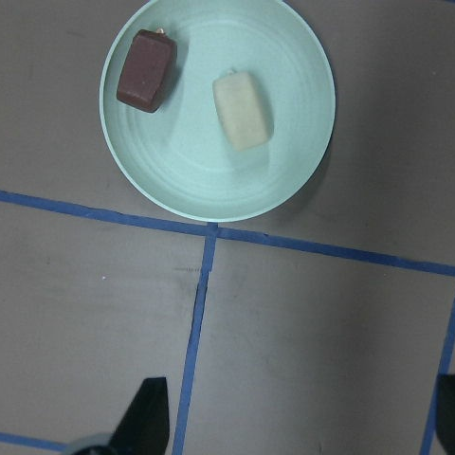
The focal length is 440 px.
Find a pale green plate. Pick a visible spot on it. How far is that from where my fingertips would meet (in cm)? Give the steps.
Where the fingertips would meet: at (299, 386), depth ≈ 16.0 cm
Pale green plate: at (174, 154), depth ≈ 39.7 cm
Forward = object depth - fingertip depth = 39.7 - 16.0 = 23.7 cm
Right of the fingertips ≈ -9.5 cm
Down from the fingertips ≈ -12.4 cm
Total distance = sqrt(forward^2 + right^2 + down^2) = sqrt(23.7^2 + (-9.5)^2 + (-12.4)^2) = 28.4 cm
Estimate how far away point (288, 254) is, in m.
0.411
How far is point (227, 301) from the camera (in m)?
0.416
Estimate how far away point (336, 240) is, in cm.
40.9
